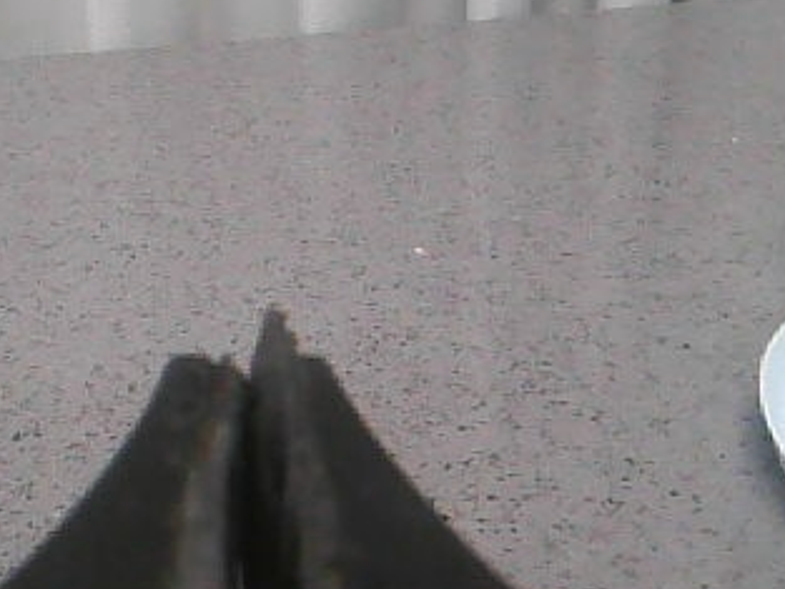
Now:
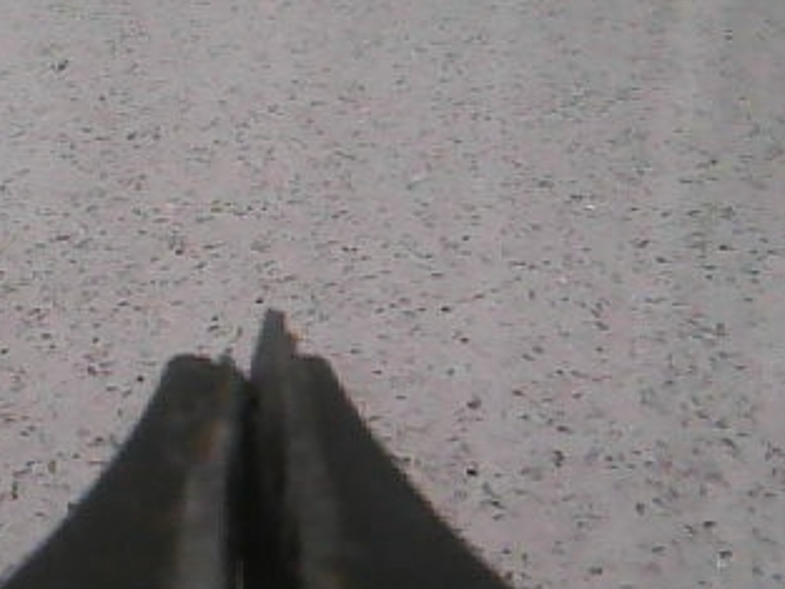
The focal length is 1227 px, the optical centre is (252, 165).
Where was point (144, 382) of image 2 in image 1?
out of view
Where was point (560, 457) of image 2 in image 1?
out of view
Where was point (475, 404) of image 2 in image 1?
out of view
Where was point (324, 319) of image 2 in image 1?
out of view
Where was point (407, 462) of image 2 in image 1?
out of view
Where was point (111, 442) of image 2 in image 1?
out of view
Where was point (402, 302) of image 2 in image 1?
hidden
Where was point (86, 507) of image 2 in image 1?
on the gripper
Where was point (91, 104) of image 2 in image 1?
out of view
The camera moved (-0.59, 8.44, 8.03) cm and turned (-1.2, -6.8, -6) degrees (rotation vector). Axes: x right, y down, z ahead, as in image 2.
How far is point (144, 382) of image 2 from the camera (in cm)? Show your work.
In image 1: out of view, so can't triangulate
Depth: about 24.6 cm
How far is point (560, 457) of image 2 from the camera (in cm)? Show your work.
In image 1: out of view, so can't triangulate
Depth: about 22.6 cm
